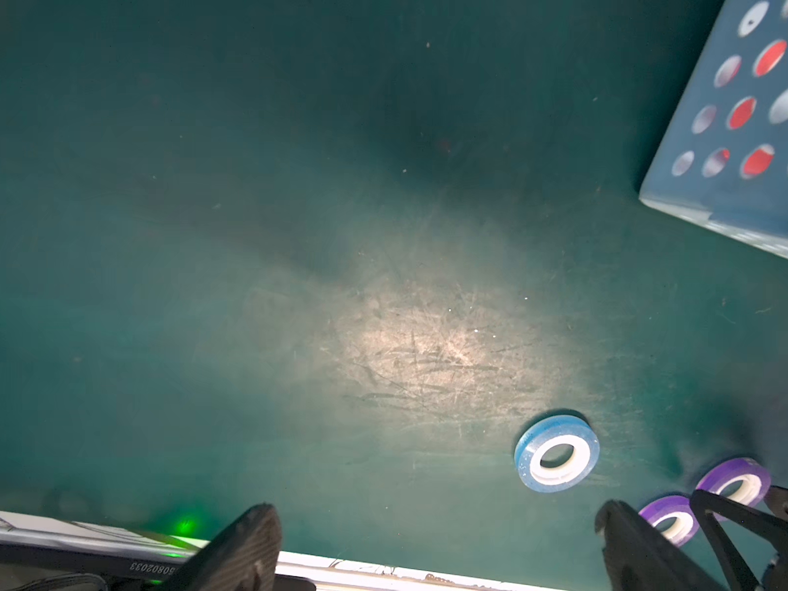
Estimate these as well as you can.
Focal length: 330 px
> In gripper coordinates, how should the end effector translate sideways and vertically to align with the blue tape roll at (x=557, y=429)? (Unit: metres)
right: 0.072, down: 0.066
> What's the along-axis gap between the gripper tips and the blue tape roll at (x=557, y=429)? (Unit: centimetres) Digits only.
9.1
